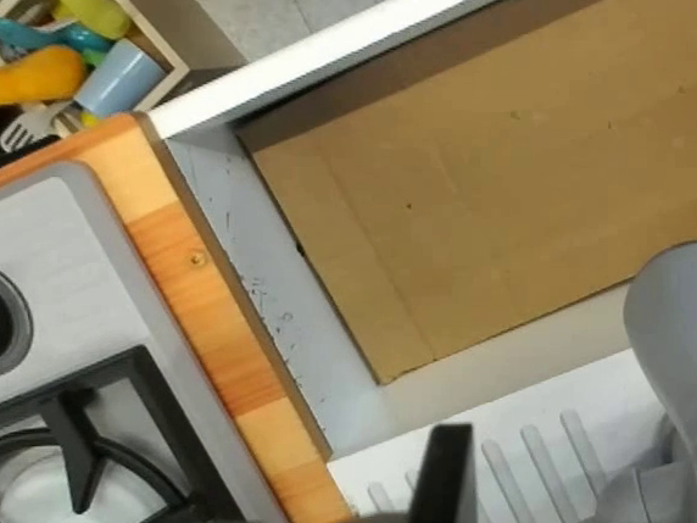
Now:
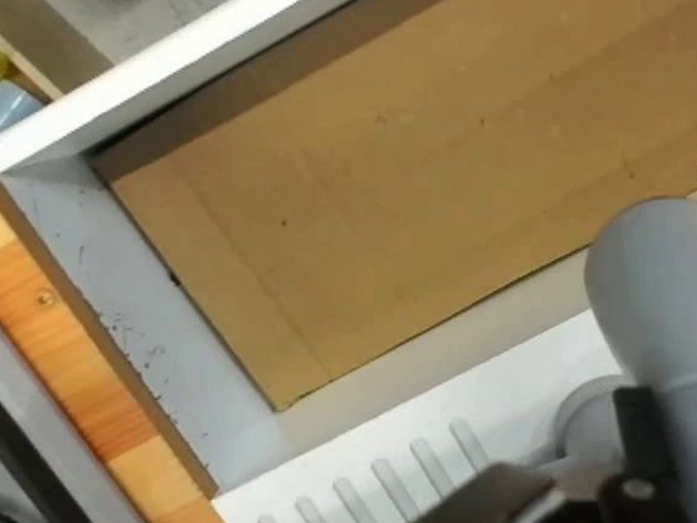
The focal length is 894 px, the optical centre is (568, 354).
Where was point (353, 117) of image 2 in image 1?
[487, 111]
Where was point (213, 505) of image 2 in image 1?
[328, 468]
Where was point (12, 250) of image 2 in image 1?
[173, 211]
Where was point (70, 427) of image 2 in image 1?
[206, 381]
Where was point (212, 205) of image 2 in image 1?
[344, 182]
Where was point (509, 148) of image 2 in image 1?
[633, 153]
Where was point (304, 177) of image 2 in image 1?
[433, 163]
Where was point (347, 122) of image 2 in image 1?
[481, 115]
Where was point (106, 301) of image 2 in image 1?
[246, 266]
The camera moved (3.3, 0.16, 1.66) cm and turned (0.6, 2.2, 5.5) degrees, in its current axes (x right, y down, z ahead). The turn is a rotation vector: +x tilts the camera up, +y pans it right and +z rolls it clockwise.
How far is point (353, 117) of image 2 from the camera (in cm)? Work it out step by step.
In image 1: (487, 111)
Lens distortion: small
Without the rotation = (487, 111) rotated by (-0.6, -2.2, -5.5) degrees = (430, 130)
Disparity in x = 430 - 353 = 77 px
Pixels from centre = 430 - 568 = -138 px
Depth = (focal length * move right - pixels from centre * move ahead) / disparity = (894 * 3.3 - (-138) * 1.66) / 77 = (2950.2 - (-229.08)) / 77 = 3179.28 / 77 = 41.3 cm
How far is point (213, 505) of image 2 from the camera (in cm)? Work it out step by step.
In image 1: (328, 468)
Lens distortion: small
Without the rotation = (328, 468) rotated by (-0.6, -2.2, -5.5) degrees = (303, 503)
Disparity in x = 303 - 213 = 90 px
Pixels from centre = 303 - 568 = -265 px
Depth = (focal length * move right - pixels from centre * move ahead) / disparity = (894 * 3.3 - (-265) * 1.66) / 90 = (2950.2 - (-439.9)) / 90 = 3390.1 / 90 = 37.7 cm
